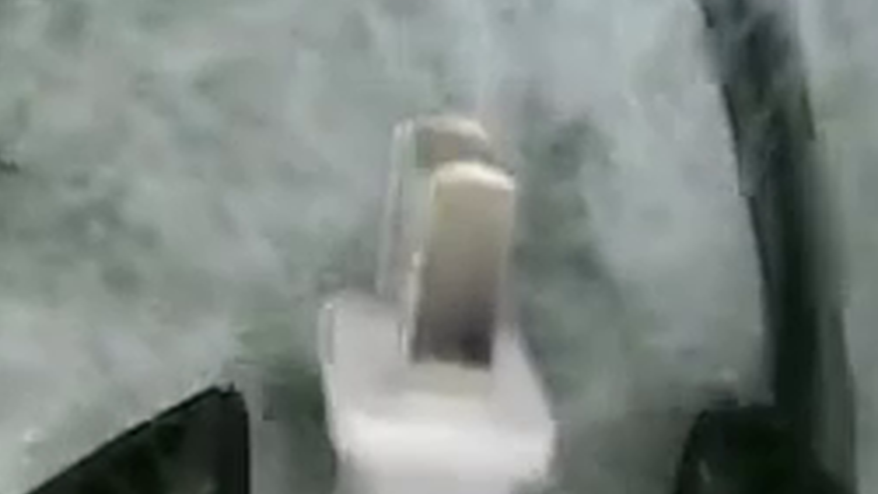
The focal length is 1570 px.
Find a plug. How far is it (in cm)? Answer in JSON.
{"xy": [432, 376], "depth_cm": 12.1}
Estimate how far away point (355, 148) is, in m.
0.120
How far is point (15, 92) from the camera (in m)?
0.119
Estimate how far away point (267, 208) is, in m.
0.122
